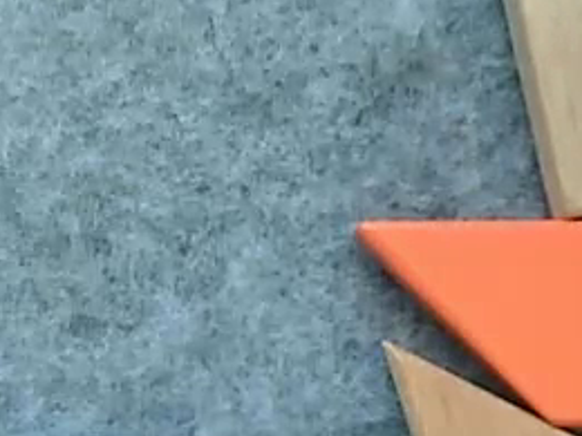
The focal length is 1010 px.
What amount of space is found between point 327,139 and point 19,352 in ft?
0.167

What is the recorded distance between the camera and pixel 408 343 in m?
0.132

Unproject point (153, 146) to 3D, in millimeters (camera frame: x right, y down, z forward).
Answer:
(-19, -10, 140)

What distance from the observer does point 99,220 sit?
0.453 ft

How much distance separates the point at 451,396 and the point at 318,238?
0.028 metres

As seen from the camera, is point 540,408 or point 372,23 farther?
point 372,23

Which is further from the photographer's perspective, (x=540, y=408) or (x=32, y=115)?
(x=32, y=115)

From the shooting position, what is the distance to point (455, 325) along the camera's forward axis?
123 millimetres

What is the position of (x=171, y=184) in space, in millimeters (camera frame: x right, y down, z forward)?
(-16, -5, 138)

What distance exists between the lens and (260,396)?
0.433 ft

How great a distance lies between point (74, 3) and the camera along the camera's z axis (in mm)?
144

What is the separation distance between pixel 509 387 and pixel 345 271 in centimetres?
2.6

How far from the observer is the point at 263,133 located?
0.139 meters

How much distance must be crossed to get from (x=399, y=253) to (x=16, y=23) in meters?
0.063

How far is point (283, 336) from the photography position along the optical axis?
0.133m

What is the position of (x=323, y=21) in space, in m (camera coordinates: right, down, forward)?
(0.004, -0.026, 0.141)

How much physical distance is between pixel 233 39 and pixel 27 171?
0.110 ft

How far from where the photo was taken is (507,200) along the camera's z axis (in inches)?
5.29

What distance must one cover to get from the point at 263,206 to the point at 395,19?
3.1cm

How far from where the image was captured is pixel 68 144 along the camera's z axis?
0.140 m
